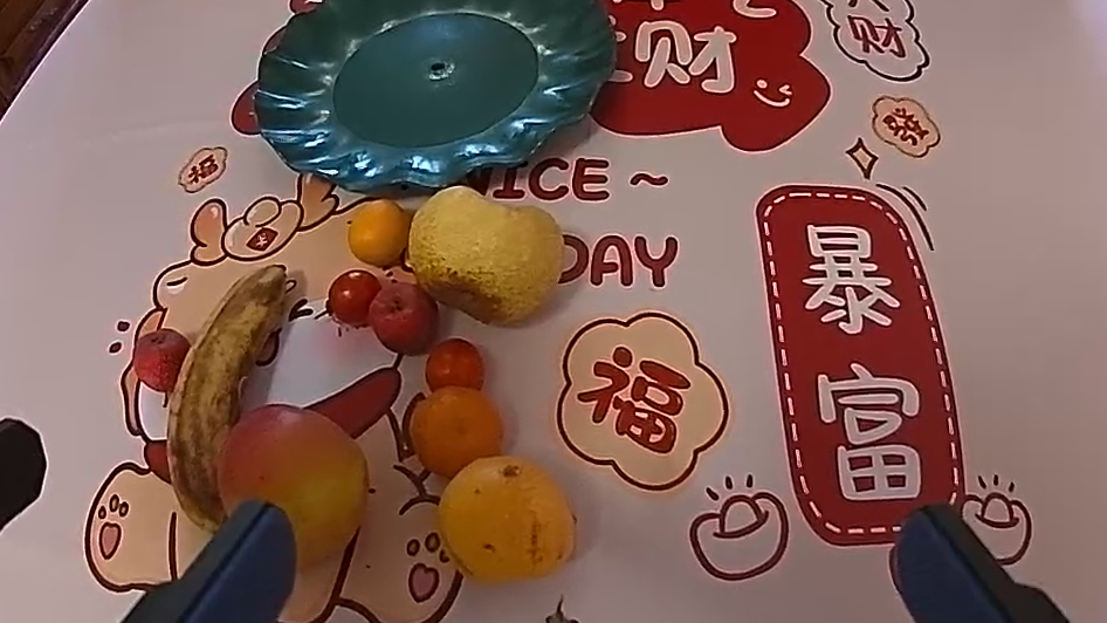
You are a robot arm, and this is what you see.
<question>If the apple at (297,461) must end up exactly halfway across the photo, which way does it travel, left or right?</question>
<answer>right</answer>
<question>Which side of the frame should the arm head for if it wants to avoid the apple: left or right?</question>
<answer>right</answer>
